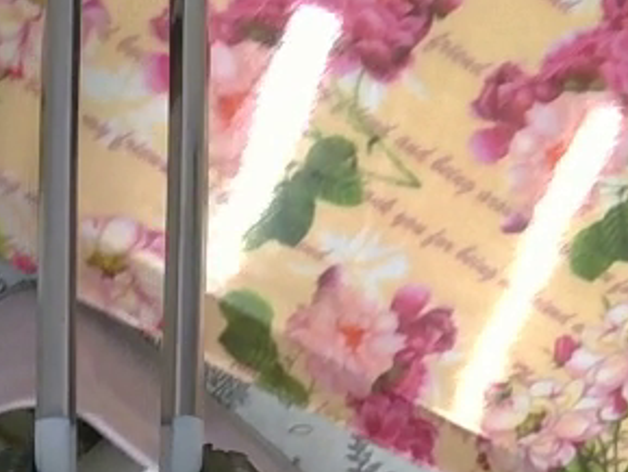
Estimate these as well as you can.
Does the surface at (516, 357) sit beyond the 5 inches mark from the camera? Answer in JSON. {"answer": true}
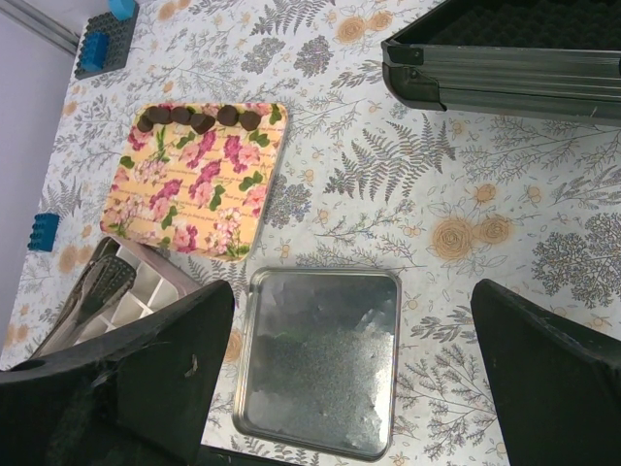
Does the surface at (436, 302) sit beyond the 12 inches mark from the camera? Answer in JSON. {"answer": true}
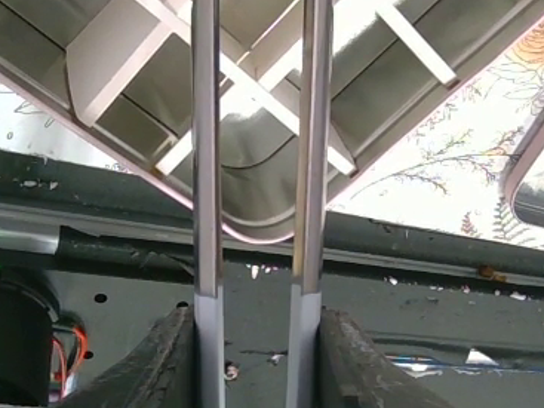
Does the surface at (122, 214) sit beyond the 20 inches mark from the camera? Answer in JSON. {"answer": false}
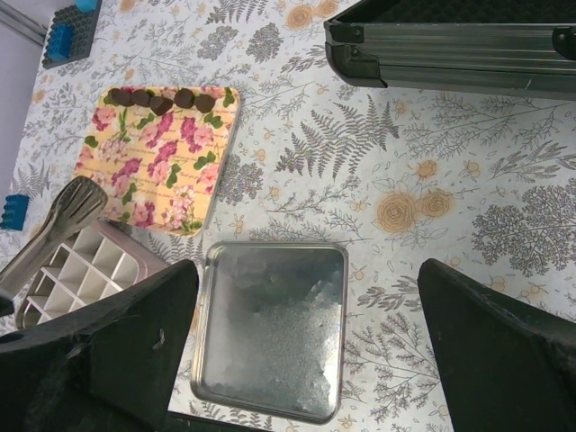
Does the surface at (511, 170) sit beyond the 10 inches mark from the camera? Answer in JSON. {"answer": true}
